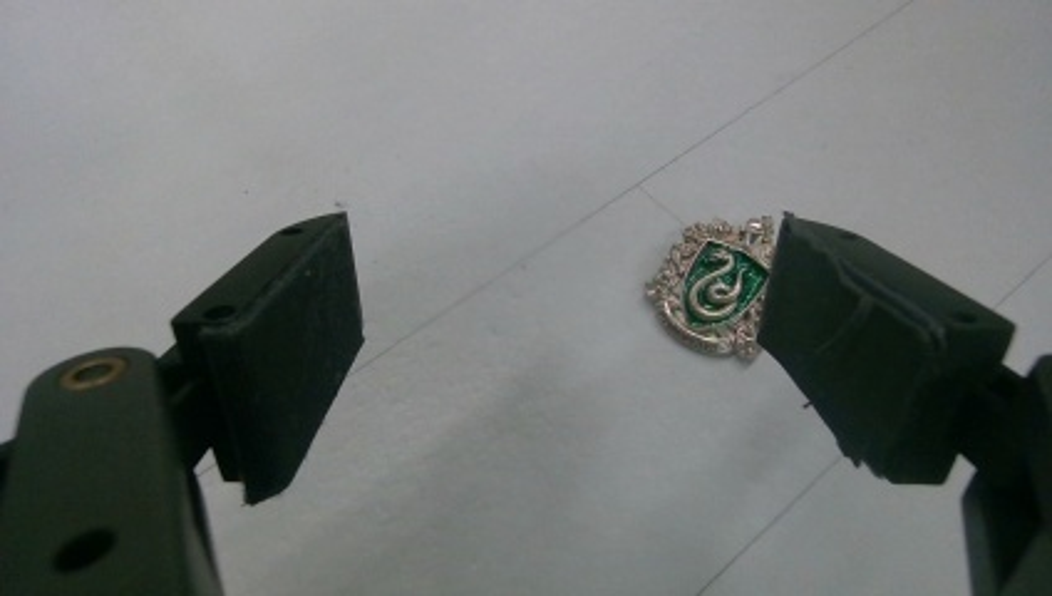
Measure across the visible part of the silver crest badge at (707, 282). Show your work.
Real size ≈ 3.6 cm
Opposite edges: (697, 349), (717, 219)
Size in pixels = √((717 - 697)² + (349 - 219)²) = 132 px
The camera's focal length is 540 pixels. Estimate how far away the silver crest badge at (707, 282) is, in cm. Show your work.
Distance from the camera = focal length · real size / size in pixels = 540 · 3.6 / 132 = 14.7 cm
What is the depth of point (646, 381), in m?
0.140
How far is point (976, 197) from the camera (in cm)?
16.0
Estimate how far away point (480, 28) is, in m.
0.226
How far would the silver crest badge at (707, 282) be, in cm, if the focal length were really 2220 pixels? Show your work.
Distance from the camera = focal length · real size / size in pixels = 2220 · 3.6 / 132 = 60.5 cm
